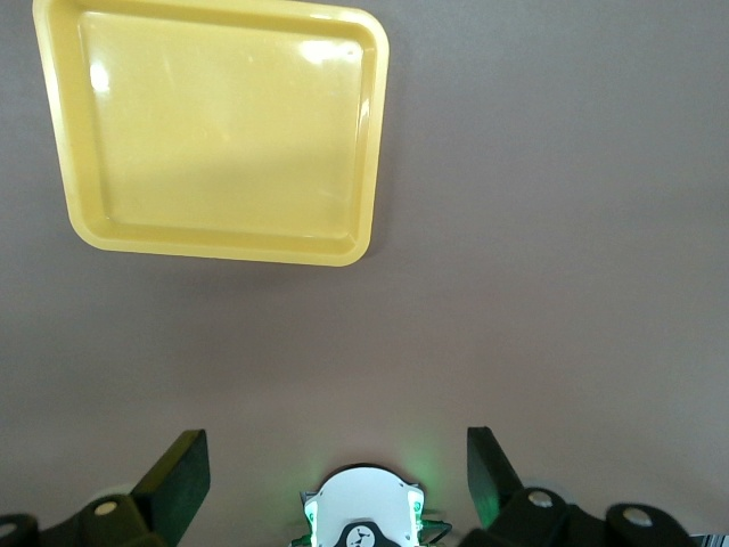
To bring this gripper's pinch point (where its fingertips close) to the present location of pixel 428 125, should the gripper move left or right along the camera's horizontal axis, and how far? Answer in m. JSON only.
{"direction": "right", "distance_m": 0.078}

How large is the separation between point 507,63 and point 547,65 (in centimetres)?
4.3

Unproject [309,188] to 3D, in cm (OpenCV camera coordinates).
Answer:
(-6.7, -10.0, 50.8)

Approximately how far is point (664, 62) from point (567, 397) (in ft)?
1.434

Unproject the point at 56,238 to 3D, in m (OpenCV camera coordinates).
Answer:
(-0.369, -0.043, 0.517)

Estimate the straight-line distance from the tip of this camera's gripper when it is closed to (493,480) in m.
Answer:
0.066

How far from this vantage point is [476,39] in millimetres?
452

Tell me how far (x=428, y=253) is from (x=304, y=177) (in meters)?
0.174

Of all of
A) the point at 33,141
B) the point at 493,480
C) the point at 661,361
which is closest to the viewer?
the point at 493,480

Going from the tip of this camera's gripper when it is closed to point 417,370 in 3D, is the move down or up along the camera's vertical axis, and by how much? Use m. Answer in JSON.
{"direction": "down", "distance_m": 0.072}

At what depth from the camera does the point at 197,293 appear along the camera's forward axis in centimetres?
55.1

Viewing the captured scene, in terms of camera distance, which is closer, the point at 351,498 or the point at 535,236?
the point at 535,236

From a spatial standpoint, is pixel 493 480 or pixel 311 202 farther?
pixel 311 202

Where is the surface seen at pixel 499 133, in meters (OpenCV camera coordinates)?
(0.147, -0.157, 0.489)

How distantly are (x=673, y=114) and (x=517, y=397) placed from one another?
402 millimetres

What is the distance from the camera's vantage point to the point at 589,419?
65.0 cm

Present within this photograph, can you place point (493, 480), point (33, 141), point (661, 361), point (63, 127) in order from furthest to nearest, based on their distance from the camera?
point (661, 361), point (33, 141), point (63, 127), point (493, 480)

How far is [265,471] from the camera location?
66.8 cm

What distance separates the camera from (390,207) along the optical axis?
1.701ft

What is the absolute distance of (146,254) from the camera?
52.9 centimetres

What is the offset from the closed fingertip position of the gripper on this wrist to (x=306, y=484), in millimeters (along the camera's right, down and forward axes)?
(-83, 266, 519)

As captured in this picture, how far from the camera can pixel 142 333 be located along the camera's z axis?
0.570m

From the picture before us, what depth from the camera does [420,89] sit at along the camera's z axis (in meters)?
0.469

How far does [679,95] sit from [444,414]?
0.487m

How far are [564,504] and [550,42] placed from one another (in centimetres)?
48.2

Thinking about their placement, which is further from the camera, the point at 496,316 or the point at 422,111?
the point at 496,316

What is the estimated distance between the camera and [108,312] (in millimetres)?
557
